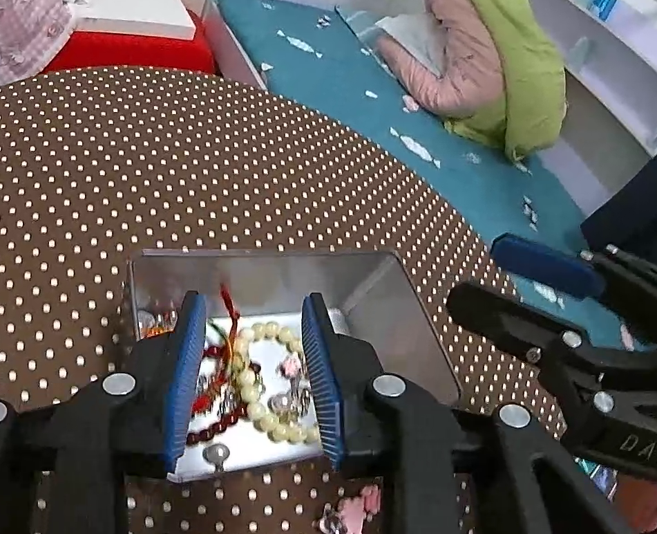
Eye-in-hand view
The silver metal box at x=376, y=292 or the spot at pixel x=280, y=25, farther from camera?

The spot at pixel x=280, y=25 is further.

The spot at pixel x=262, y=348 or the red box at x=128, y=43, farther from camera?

The red box at x=128, y=43 is further.

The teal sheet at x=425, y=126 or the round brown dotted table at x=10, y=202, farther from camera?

The teal sheet is further.

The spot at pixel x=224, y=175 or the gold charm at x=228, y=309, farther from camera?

The spot at pixel x=224, y=175 is further.

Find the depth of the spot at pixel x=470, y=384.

29.7 cm or so.

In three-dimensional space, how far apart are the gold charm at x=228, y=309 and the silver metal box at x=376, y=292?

Just about 8.6 cm.

